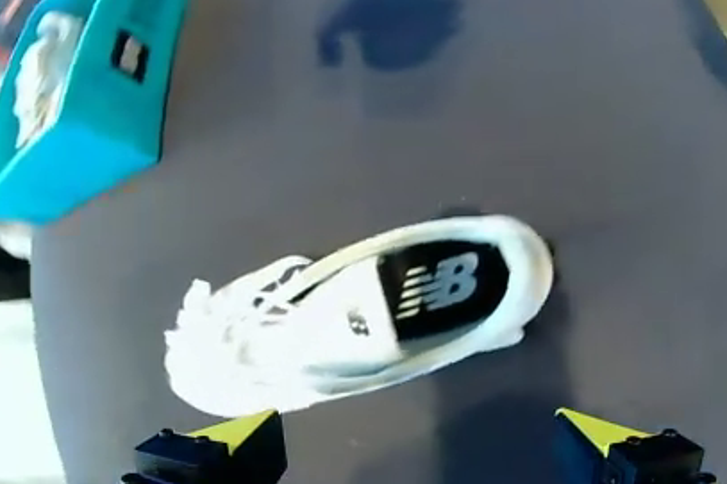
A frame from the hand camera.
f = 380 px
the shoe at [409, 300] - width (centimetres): 7.4
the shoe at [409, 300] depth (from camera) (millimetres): 240
